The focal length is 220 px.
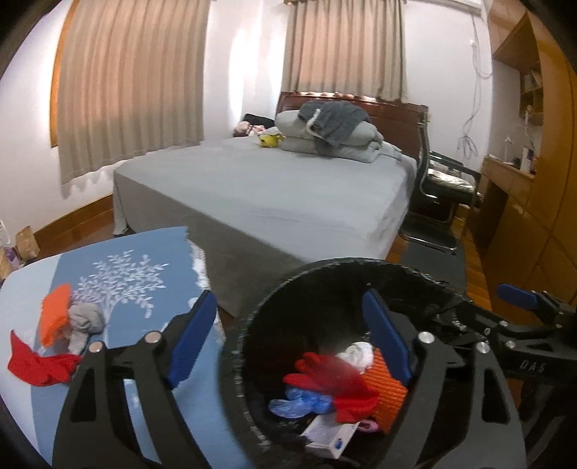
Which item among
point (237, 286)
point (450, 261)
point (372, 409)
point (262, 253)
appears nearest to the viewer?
point (372, 409)

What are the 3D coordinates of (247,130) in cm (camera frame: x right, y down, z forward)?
(-56.4, -137.0, 259.4)

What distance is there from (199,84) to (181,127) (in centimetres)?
54.3

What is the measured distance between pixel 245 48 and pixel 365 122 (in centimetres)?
230.7

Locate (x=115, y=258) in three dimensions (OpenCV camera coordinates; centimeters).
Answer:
(-32.9, 4.2, 31.9)

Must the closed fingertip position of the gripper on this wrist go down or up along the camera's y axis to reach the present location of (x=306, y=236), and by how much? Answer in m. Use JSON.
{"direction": "up", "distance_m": 0.036}

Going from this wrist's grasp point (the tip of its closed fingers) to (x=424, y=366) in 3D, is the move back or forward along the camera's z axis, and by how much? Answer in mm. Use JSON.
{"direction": "back", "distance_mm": 72}

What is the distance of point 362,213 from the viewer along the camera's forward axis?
2.112 feet

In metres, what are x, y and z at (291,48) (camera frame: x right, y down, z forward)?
(0.008, -2.352, 2.038)

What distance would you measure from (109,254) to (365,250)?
0.586 m

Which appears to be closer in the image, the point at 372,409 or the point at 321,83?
the point at 372,409

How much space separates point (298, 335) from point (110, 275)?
1.078 ft

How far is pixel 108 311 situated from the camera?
222 mm

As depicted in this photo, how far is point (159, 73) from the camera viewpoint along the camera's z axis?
1439 mm

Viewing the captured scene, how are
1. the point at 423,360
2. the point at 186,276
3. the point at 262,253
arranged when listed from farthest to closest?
the point at 262,253 → the point at 186,276 → the point at 423,360

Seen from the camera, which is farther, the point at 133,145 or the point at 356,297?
the point at 133,145

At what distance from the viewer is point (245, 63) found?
2.340m

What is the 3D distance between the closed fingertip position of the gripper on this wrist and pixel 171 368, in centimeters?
8.2

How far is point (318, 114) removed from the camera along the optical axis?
50.24 inches

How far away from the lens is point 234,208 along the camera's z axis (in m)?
0.652

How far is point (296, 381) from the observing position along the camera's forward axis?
0.866 ft

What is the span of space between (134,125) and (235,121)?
1477mm

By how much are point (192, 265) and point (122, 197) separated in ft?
4.584

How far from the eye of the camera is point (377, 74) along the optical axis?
173.9cm

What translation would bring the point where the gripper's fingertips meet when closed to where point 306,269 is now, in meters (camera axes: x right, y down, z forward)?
(0.022, 0.012, 0.183)

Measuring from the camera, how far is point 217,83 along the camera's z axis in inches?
84.42

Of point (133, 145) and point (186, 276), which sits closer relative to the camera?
point (186, 276)
